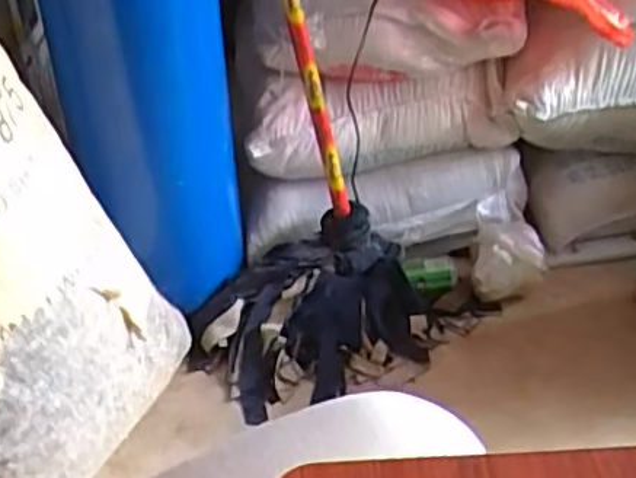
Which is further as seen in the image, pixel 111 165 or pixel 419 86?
pixel 111 165

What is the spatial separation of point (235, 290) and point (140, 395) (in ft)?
0.84

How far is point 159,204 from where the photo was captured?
1.51 metres

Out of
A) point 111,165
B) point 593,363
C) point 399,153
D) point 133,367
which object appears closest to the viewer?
point 133,367

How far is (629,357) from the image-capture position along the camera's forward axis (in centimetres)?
113.3

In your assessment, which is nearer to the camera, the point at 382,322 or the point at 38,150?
the point at 38,150

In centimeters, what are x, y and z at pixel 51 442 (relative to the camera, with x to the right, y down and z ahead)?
(-27.4, 20.9, 84.9)

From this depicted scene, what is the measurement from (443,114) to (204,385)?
20.85 inches

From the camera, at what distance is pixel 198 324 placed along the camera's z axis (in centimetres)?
118.1

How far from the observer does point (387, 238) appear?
133.7 centimetres

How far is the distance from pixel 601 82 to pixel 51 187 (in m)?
0.81

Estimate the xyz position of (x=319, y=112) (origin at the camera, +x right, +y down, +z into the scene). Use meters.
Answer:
(0.002, -0.174, 1.128)

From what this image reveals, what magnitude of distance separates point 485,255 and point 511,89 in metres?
0.27

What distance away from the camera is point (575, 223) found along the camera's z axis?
1.31 m

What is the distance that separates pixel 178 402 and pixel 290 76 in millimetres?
514

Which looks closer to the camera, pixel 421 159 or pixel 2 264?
pixel 2 264

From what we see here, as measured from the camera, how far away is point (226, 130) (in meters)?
1.33

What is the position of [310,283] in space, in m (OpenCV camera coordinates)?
(-0.010, 0.064, 1.188)

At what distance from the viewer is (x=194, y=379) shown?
3.759 feet

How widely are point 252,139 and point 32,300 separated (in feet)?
1.65

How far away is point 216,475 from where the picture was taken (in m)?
0.40

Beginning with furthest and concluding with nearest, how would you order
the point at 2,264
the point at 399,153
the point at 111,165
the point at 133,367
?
the point at 111,165 > the point at 399,153 > the point at 133,367 > the point at 2,264

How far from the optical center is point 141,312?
96.4 centimetres
